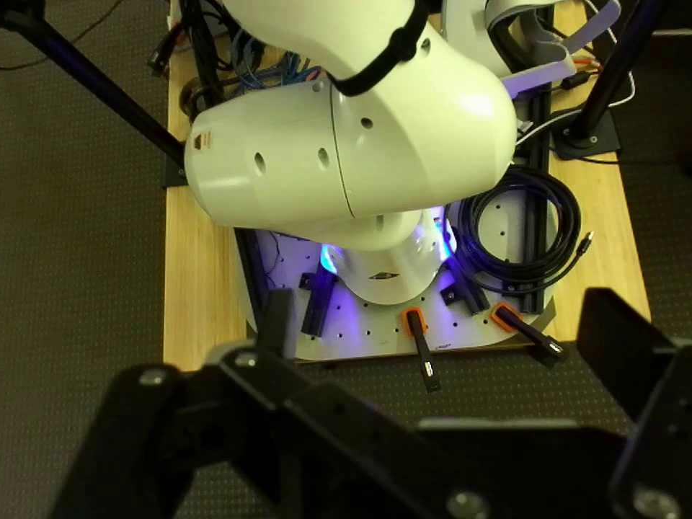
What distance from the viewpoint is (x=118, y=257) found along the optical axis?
175.3cm

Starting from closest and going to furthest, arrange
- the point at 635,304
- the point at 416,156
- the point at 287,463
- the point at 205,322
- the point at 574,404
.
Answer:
the point at 287,463, the point at 416,156, the point at 635,304, the point at 205,322, the point at 574,404

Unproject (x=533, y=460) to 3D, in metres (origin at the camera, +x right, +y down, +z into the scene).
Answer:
(0.031, 0.034, 0.089)

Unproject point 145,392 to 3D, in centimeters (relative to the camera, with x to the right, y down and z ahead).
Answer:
(-3.9, 2.6, 10.2)

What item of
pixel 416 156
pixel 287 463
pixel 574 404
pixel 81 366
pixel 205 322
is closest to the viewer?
pixel 287 463

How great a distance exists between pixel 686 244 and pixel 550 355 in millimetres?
1014

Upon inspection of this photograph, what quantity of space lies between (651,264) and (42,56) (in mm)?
2237

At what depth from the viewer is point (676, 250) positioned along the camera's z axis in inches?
56.67

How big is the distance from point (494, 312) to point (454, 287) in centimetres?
6.3

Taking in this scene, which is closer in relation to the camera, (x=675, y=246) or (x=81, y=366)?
(x=675, y=246)

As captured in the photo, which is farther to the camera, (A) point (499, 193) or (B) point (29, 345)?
(B) point (29, 345)

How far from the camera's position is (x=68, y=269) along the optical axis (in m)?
1.779

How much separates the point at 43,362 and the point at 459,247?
5.063ft

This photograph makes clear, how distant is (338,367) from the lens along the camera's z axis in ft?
4.981

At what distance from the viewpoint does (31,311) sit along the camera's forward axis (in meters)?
1.765

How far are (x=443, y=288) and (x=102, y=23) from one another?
6.284 feet

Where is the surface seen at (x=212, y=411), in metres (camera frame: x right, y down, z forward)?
(-0.028, 0.032, 0.111)

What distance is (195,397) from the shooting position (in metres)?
0.111

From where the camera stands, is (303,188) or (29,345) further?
(29,345)

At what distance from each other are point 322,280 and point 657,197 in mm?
1180

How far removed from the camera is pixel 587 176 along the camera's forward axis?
29.84 inches

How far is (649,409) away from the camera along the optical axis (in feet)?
0.305

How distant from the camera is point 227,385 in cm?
10.9
